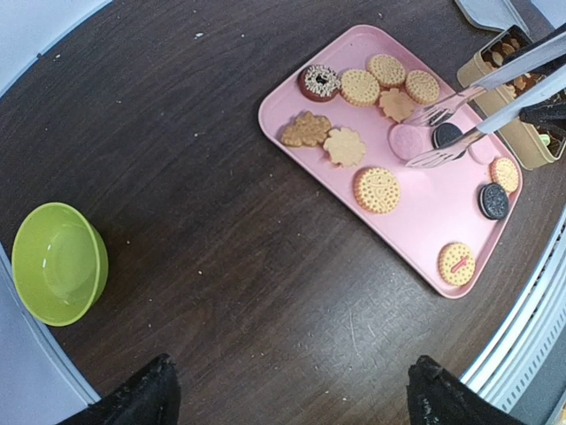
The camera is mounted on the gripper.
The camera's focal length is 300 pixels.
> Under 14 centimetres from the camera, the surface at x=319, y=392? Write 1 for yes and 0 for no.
0
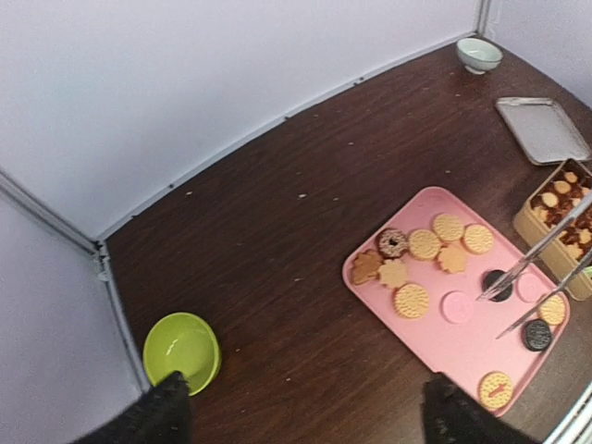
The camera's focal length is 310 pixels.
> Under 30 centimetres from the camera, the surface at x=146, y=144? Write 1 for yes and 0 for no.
0
